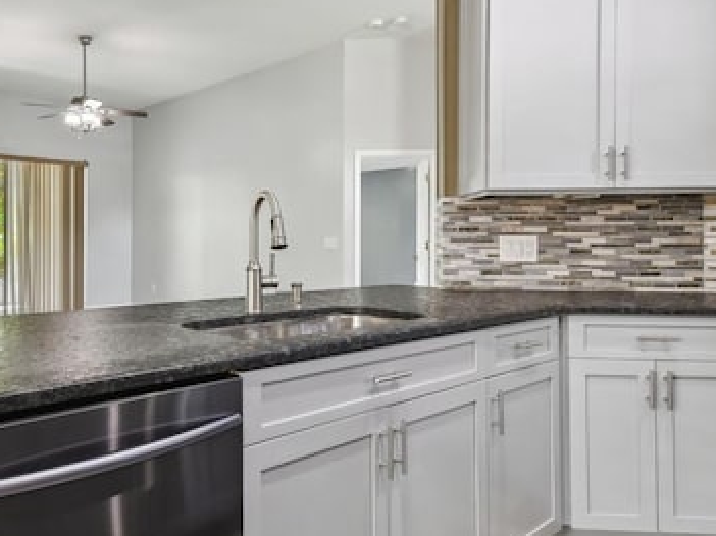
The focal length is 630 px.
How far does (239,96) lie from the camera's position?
21.8 feet

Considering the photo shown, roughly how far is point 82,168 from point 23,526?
747 cm

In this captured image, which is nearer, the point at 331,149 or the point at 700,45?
the point at 700,45

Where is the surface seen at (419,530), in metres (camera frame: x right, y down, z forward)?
(0.14, 0.69, 1.75)

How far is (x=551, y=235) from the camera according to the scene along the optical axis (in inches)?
117

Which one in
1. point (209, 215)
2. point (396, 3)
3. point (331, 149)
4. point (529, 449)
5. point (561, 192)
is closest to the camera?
point (529, 449)

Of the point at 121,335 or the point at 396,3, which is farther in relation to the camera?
the point at 396,3

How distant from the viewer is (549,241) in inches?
117

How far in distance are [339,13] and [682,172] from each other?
10.2ft

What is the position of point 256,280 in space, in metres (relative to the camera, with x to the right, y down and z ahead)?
(-0.34, 0.04, 2.00)

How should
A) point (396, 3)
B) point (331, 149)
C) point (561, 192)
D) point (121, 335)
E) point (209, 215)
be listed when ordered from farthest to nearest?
point (209, 215), point (331, 149), point (396, 3), point (561, 192), point (121, 335)

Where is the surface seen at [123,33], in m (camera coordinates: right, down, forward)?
(-2.00, -2.01, 5.00)

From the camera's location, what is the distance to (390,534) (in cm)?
165

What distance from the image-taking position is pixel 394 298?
2527 mm

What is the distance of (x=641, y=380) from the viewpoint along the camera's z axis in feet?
7.92

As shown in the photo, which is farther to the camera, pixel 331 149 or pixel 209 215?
pixel 209 215

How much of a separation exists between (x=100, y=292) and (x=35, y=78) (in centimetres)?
292

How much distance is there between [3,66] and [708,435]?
20.5ft

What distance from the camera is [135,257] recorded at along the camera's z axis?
26.6 feet

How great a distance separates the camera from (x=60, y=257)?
7.81 metres

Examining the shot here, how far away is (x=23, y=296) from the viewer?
780 cm

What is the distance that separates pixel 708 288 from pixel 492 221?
2.97ft

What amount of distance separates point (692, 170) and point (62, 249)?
7333mm
